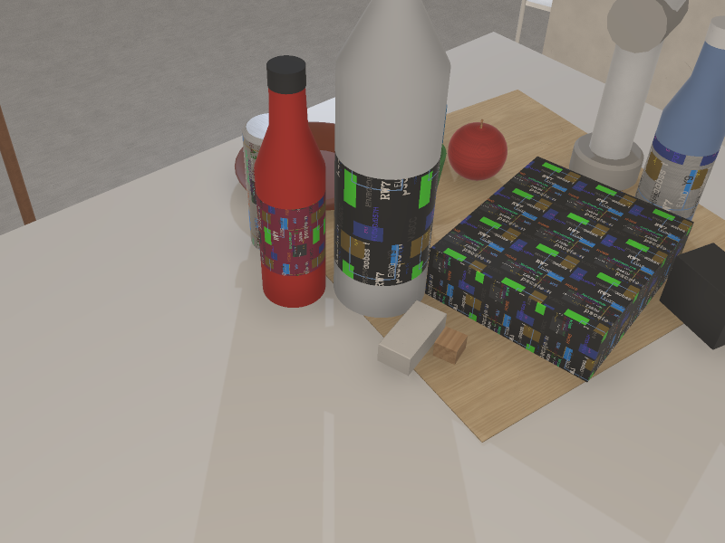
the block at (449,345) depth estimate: 68.2 cm
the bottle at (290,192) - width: 5.8 cm
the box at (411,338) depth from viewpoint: 67.9 cm
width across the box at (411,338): 3.6 cm
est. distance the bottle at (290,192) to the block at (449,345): 18.9 cm
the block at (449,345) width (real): 2.5 cm
